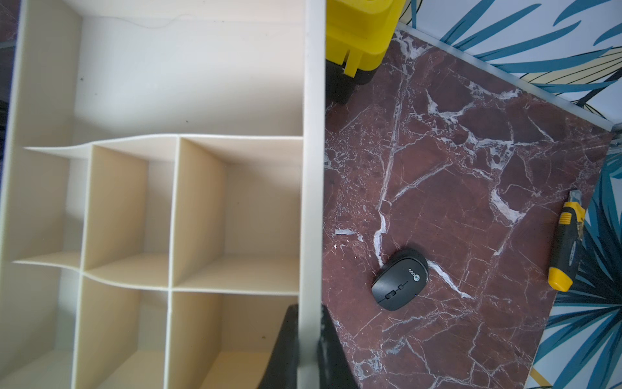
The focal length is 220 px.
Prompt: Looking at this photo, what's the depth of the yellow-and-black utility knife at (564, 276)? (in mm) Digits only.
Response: 342

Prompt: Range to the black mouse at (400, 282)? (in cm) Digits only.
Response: 33

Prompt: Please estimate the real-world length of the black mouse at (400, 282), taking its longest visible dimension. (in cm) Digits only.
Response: 10

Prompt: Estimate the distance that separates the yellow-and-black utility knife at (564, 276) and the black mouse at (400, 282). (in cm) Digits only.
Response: 26

